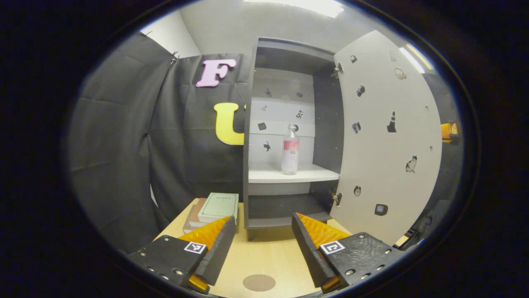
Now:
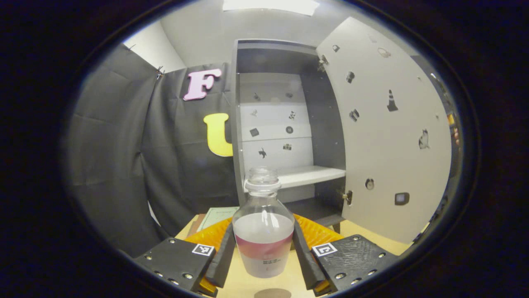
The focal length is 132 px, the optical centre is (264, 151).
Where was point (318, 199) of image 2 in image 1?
[311, 195]
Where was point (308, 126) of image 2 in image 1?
[313, 126]
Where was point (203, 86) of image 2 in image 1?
[217, 74]
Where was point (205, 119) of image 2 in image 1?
[215, 107]
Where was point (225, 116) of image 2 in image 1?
[235, 106]
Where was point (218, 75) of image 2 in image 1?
[233, 65]
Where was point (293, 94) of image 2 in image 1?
[304, 95]
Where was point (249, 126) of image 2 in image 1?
[257, 119]
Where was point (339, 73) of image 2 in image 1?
[351, 84]
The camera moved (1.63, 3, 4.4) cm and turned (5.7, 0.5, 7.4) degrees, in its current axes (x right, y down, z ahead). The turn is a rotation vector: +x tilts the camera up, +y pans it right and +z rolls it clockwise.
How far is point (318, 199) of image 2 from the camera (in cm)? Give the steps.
Match in image 1: (311, 195)
Lens distortion: too large to triangulate
Estimated depth: about 59.7 cm
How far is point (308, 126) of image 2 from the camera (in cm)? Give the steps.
Match in image 1: (313, 126)
Lens distortion: too large to triangulate
Estimated depth: about 65.8 cm
